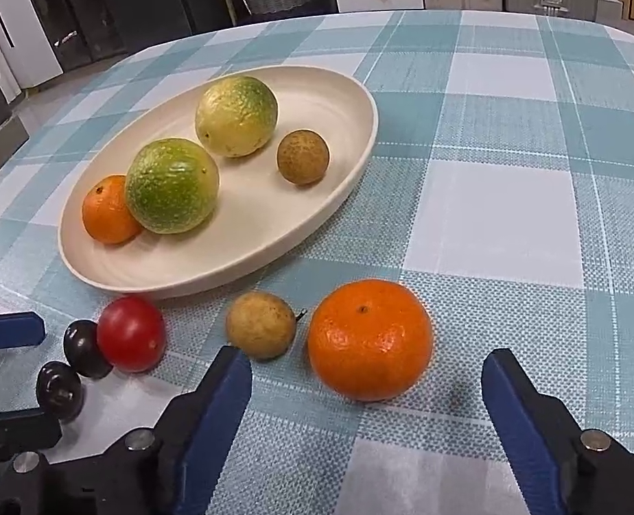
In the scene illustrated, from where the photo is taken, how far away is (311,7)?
1.68m

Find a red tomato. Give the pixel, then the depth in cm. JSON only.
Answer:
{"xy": [131, 332], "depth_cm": 16.8}

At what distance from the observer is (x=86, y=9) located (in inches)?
81.79

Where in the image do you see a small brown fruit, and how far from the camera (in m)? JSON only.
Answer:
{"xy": [261, 324], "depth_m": 0.159}

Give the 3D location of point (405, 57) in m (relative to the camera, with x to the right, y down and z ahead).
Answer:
(0.073, -0.174, 0.329)

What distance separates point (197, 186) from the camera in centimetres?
20.6

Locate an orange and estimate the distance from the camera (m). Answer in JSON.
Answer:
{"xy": [370, 339], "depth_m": 0.133}

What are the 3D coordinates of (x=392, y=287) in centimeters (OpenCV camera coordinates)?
(2.6, 1.1, 14.6)

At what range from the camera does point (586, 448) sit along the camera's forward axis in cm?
6.6

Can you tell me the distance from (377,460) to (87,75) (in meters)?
3.15

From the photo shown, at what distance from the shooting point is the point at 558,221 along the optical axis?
7.20 inches

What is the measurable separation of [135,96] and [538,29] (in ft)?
1.45

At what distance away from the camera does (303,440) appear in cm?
14.9

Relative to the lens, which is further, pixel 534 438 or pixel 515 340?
pixel 515 340

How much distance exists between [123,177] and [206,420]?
198 millimetres

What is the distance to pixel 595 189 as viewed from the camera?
0.623 ft

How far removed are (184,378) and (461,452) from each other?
12.1 centimetres

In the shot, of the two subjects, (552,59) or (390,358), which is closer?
(390,358)

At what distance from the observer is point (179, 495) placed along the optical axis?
0.215ft

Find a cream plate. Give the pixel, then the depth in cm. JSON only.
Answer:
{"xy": [339, 108], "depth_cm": 26.8}

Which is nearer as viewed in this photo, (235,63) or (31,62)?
(235,63)
